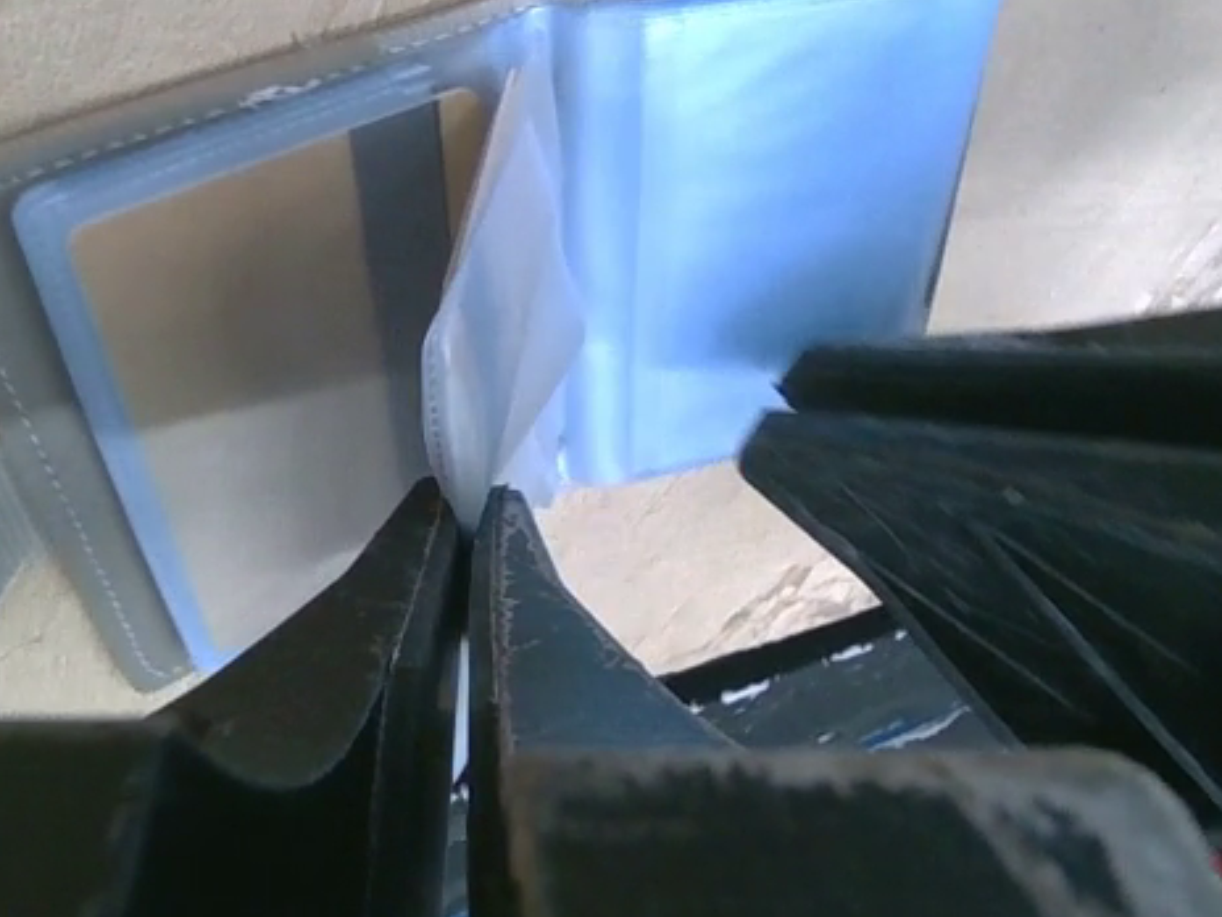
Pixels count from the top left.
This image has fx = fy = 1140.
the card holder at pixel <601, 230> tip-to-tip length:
0.147 metres.
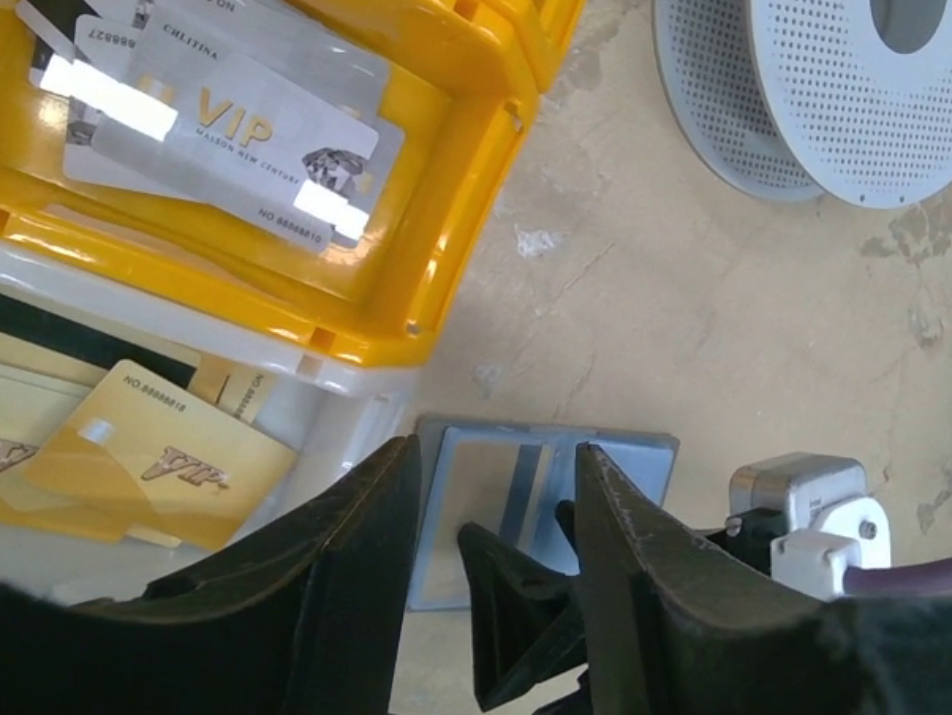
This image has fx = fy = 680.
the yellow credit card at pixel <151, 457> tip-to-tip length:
0.082 metres.
